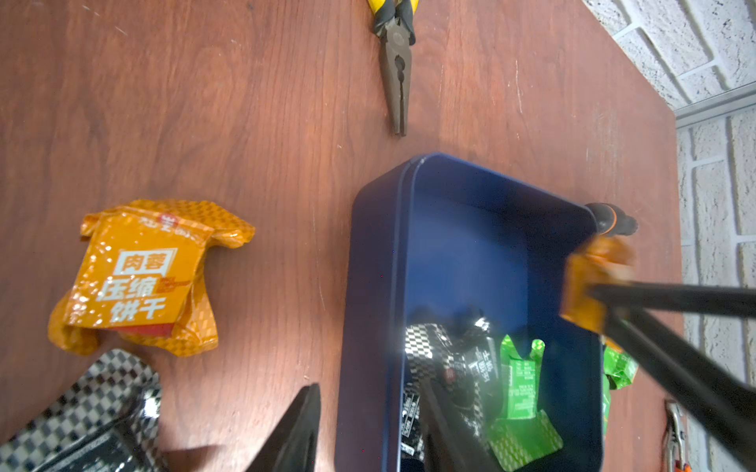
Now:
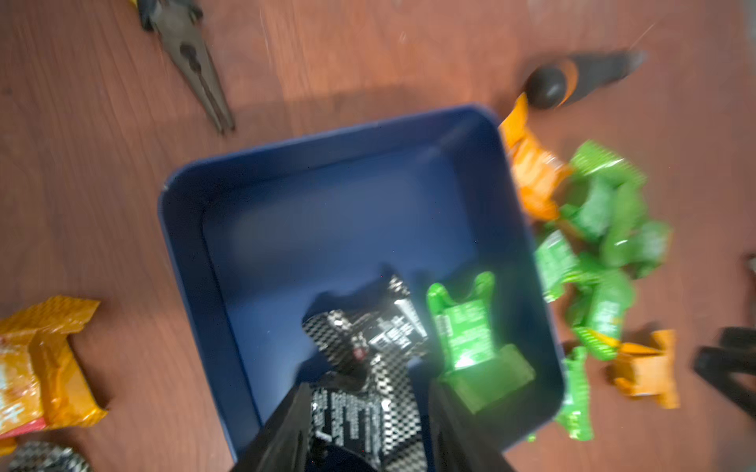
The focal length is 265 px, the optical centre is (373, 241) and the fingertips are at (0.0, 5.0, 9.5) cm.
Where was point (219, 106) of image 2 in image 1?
[404, 114]
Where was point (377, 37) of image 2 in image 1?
[503, 127]
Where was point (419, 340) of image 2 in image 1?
[493, 380]
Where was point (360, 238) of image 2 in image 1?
[461, 271]
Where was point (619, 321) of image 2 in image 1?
[606, 418]
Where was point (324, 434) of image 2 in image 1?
[406, 446]
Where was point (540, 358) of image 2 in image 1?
[566, 430]
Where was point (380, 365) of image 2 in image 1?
[477, 391]
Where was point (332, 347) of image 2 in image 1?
[419, 360]
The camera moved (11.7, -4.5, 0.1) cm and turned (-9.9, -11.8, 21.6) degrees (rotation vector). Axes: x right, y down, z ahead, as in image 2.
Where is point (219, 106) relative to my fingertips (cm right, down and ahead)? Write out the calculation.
Same point in image 1: (404, 114)
Lens distortion: small
Without the rotation = (404, 114) rotated by (9.9, 11.8, -21.6) degrees = (400, 34)
Parallax in x = 400 - 219 = 181 px
Pixels from centre = 400 - 373 = 27 px
Depth = (focal length × move right - pixels from centre × move ahead) / parallax = (265 × 11.7 - 27 × 0.1) / 181 = (3100.5 - 2.7) / 181 = 3097.8 / 181 = 17.1 cm
Right of the camera ≈ -10.0 cm
Down from the camera ≈ -8.2 cm
Offset = (right, down, depth) - fingertips = (-10.0, -8.2, 17.1) - (0.0, 5.0, 9.5) = (-10.0, -13.2, 7.6) cm
Is that point where the fingertips would close? no
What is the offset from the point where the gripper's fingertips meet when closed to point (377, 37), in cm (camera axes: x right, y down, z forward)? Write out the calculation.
Same point in image 1: (503, 127)
Lens distortion: small
Without the rotation = (503, 127) rotated by (9.9, 11.8, -21.6) degrees = (522, -15)
Parallax in x = 522 - 377 = 145 px
Pixels from centre = 522 - 373 = 149 px
Depth = (focal length × move right - pixels from centre × move ahead) / parallax = (265 × 11.7 - 149 × 0.1) / 145 = (3100.5 - 14.9) / 145 = 3085.6 / 145 = 21.3 cm
Right of the camera ≈ 0.3 cm
Down from the camera ≈ -15.4 cm
Offset = (right, down, depth) - fingertips = (0.3, -15.4, 21.3) - (0.0, 5.0, 9.5) = (0.3, -20.4, 11.8) cm
Is that point where the fingertips would close? no
